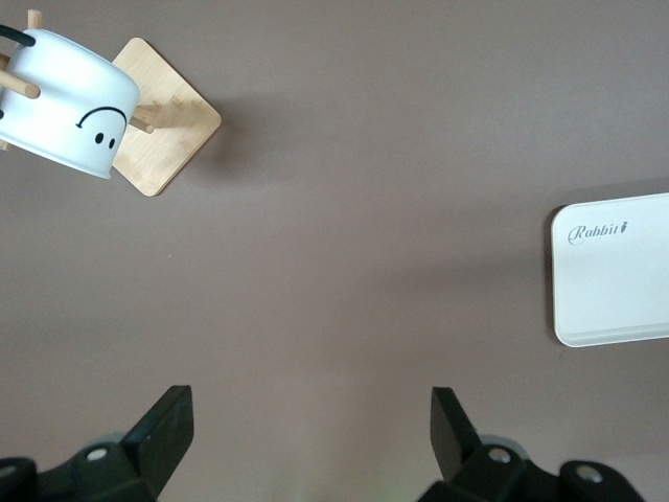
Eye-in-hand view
- Tell me if the surface at <591, 255> is beyond 1 metre from the camera.
- No.
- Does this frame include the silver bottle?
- No.
- What's the 3D distance the cup at <68, 106> to the surface at <543, 87>? Roughly is fine. Answer in a sentence. (Use n/a if it's out of view.)
- The straight-line distance between the cup at <68, 106> and the surface at <543, 87> is 0.57 metres.
